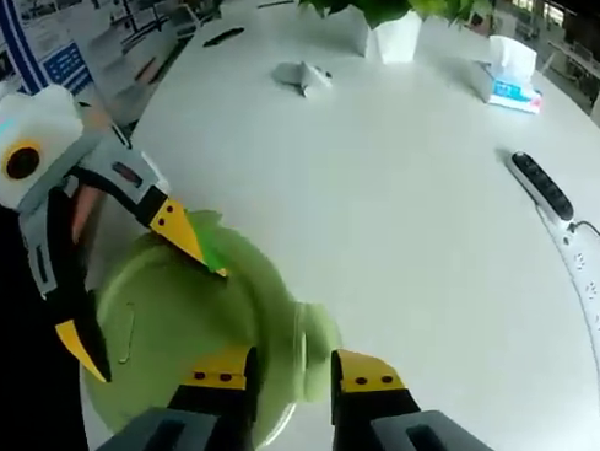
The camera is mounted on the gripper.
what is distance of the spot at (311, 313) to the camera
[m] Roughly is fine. ~0.13 m
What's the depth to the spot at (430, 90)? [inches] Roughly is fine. ~15 in
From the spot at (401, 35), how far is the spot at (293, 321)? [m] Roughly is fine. ~0.54 m
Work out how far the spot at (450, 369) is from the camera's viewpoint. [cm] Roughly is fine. ~16 cm
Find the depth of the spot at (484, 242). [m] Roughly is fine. ~0.21 m
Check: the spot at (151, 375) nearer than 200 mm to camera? yes
